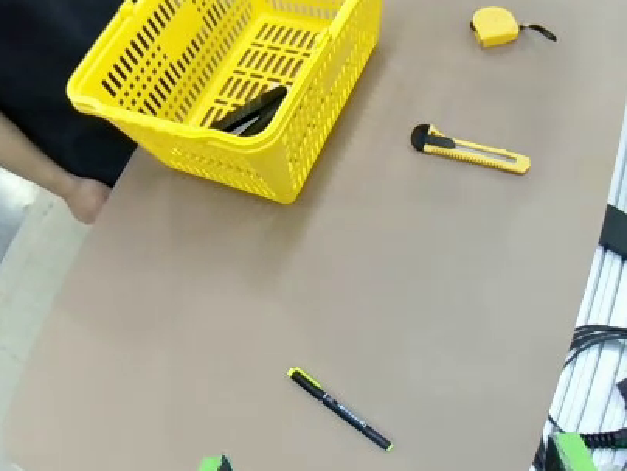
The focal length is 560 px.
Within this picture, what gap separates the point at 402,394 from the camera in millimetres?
554

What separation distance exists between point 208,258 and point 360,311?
0.19m

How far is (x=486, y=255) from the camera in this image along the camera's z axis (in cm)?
59.7

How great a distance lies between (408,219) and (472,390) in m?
0.20

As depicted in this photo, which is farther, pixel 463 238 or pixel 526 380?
pixel 463 238

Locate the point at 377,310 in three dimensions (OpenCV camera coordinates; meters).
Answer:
(0.069, 0.079, 0.594)

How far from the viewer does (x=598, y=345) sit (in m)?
0.66

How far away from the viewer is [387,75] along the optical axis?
28.29 inches

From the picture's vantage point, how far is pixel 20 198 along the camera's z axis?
6.312 feet

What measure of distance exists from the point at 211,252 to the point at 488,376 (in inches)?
13.52

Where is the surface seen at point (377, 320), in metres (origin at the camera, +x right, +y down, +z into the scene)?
(0.068, 0.090, 0.590)

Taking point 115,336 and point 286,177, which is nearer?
point 286,177

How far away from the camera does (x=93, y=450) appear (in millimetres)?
586

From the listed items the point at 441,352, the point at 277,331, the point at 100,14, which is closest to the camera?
the point at 441,352

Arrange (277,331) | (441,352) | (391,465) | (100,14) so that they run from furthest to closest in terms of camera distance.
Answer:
(100,14), (277,331), (441,352), (391,465)

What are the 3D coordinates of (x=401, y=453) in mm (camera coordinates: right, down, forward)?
(87, 217, 530)

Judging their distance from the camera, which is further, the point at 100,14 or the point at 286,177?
the point at 100,14

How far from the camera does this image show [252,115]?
2.244ft

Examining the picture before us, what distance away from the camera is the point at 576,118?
0.65 metres

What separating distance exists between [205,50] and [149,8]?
0.12 m

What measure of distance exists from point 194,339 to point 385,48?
17.85 inches

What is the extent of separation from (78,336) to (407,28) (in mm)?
596

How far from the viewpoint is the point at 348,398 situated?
56.2 centimetres
